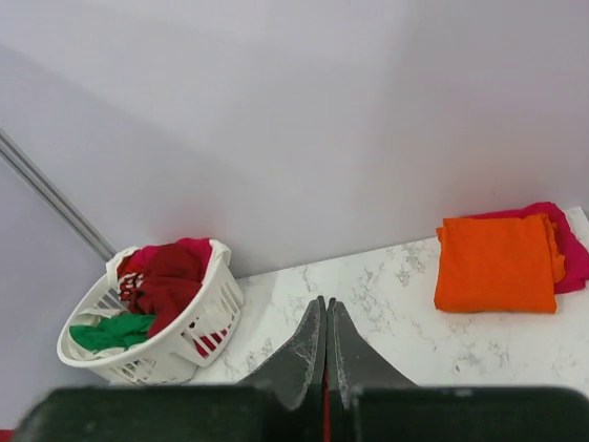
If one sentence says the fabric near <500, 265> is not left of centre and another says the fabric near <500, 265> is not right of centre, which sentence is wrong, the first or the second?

the second

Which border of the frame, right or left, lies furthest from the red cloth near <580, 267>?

left

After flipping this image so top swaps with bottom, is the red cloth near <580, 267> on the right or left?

right

